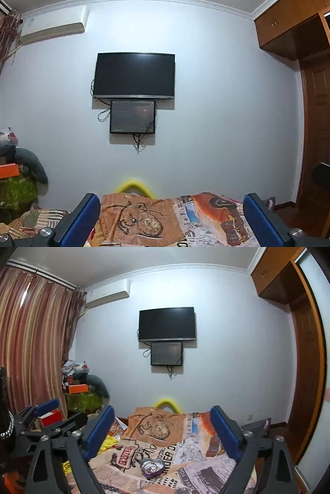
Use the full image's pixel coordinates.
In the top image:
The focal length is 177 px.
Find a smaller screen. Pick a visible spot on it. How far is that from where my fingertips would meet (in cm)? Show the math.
Where the fingertips would meet: at (171, 191), depth ≈ 13.1 cm
Smaller screen: at (133, 117), depth ≈ 147.8 cm
Forward = object depth − fingertip depth = 147.8 − 13.1 = 134.7 cm
Right of the fingertips ≈ -33.5 cm
Down from the fingertips ≈ -27.7 cm
Distance = √(forward² + right² + down²) = √(134.7² + (-33.5)² + (-27.7)²) = 141.5 cm
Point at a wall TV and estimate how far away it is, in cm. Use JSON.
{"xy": [134, 76], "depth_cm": 145.1}
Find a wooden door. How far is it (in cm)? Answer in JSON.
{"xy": [320, 139], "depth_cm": 153.2}
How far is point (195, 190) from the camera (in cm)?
170.4
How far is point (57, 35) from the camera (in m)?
1.328
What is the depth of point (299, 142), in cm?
189.7
